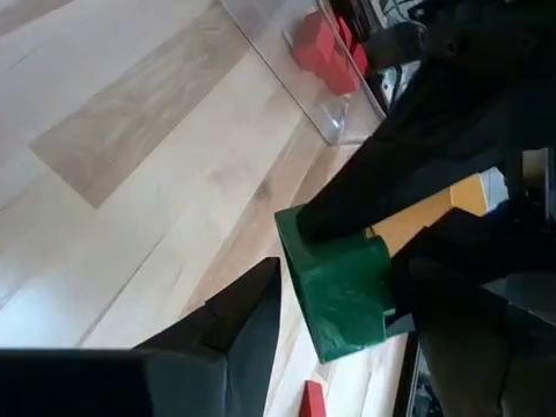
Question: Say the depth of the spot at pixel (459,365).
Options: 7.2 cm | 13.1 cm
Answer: 7.2 cm

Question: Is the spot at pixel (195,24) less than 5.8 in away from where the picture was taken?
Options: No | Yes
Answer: No

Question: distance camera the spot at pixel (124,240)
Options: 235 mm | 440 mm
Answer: 235 mm

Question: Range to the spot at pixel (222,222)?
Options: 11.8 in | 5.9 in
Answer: 11.8 in

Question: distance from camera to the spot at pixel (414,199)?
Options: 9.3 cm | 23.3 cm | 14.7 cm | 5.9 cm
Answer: 9.3 cm

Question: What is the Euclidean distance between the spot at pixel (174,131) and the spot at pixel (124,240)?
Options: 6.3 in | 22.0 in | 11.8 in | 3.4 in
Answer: 3.4 in

